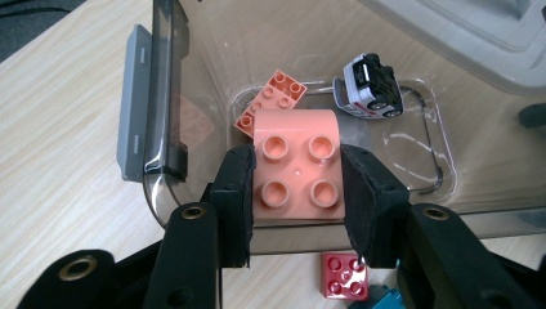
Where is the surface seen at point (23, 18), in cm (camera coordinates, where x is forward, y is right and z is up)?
(107.4, -96.1, 52.5)

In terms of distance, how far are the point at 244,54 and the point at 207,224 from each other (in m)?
0.245

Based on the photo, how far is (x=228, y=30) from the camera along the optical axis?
290mm

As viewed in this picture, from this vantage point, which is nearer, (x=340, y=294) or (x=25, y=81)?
(x=340, y=294)

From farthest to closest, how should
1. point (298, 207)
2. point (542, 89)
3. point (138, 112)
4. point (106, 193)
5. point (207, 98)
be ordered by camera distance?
point (542, 89) > point (106, 193) > point (207, 98) > point (138, 112) > point (298, 207)

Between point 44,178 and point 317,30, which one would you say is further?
point 317,30

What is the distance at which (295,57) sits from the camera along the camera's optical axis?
0.281 m

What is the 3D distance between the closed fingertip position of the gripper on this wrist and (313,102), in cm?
16.2

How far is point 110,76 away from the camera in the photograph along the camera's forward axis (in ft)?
0.903

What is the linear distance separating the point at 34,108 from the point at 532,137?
18.54 inches

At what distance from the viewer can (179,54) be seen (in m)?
0.147

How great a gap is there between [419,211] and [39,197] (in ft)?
0.965

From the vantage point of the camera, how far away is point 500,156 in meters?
0.253

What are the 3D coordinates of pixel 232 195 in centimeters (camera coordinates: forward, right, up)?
(7.5, -1.1, -1.1)

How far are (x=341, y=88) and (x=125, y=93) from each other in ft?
0.541

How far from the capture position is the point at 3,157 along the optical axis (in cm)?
25.0

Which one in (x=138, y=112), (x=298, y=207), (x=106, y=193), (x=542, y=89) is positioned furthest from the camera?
(x=542, y=89)

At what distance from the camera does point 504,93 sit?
0.271 meters

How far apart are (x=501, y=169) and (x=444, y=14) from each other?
0.165m

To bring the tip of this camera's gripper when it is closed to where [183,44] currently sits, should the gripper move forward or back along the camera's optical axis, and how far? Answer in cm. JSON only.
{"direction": "forward", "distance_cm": 4.0}

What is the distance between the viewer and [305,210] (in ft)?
0.334

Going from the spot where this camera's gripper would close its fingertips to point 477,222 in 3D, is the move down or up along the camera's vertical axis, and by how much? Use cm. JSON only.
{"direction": "down", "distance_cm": 1.9}

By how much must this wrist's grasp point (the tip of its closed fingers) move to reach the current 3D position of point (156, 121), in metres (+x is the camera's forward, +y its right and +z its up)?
(0.010, -0.061, 0.022)

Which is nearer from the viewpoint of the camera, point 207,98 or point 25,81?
point 207,98

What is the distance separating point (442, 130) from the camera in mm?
259

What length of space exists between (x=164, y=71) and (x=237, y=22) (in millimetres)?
188

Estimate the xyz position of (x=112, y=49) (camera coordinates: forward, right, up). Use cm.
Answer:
(28.5, -16.5, 10.8)
